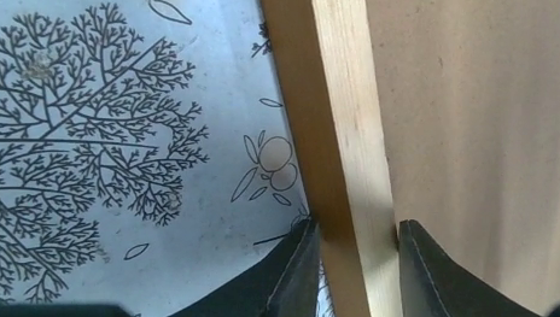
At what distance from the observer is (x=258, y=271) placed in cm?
10.2

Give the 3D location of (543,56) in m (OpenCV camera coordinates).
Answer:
(0.101, -0.039, 0.185)

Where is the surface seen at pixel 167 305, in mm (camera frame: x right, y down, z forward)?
(-27, 36, 134)

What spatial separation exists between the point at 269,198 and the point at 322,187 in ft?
0.048

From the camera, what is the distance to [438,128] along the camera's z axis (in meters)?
0.160

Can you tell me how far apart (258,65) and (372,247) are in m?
0.060

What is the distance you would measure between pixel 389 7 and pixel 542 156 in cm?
11.5

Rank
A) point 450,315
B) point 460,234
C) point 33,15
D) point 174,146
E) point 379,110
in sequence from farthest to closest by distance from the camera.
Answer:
point 460,234, point 379,110, point 174,146, point 33,15, point 450,315

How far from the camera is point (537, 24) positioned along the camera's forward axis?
177 mm

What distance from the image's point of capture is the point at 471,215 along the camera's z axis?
0.186 metres

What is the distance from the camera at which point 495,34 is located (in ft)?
0.540

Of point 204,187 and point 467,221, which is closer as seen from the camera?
point 204,187

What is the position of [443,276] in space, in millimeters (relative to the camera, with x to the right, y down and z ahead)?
(31, 22, 94)

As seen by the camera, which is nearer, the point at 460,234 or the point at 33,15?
the point at 33,15

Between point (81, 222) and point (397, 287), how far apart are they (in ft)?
0.302

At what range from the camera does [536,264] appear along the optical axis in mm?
230

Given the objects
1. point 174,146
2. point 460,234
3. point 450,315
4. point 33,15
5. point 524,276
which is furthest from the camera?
point 524,276

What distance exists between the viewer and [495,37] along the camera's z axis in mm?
165

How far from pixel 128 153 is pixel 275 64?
1.59 inches

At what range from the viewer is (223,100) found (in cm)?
12.6

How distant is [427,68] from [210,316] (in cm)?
10.2

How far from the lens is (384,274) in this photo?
0.152 m

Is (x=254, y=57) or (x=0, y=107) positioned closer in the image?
(x=0, y=107)
